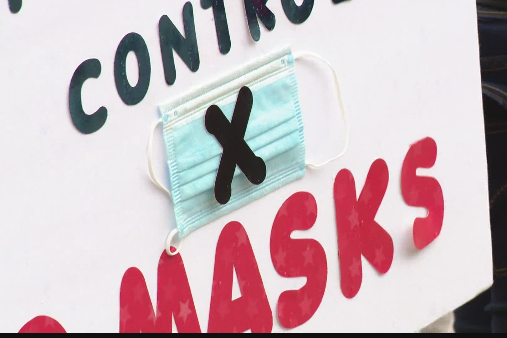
What is the longest measurement of the mask ear loop near column 160, row 187, in centimetres?
Answer:
9.6 centimetres.
hmm, the black x sticker or the red letter s near column 298, row 259, which one is actually larger
Answer:
The red letter s.
How long is the pleated face mask near column 233, row 141 from one end to the other, in centimetres?
Answer:
18.5 centimetres.
